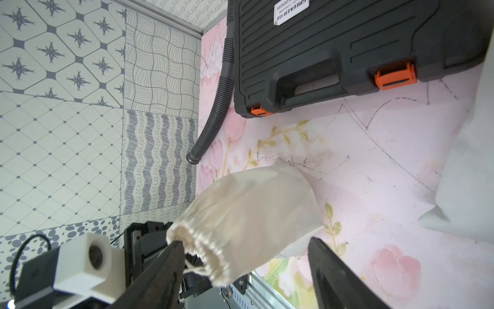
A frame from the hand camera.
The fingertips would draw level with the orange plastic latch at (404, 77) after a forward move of 156 millimetres.
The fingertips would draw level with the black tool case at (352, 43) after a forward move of 194 millimetres.
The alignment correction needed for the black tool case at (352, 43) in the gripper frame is 136 millimetres right and 104 millimetres up.
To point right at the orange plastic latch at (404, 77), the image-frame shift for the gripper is up.
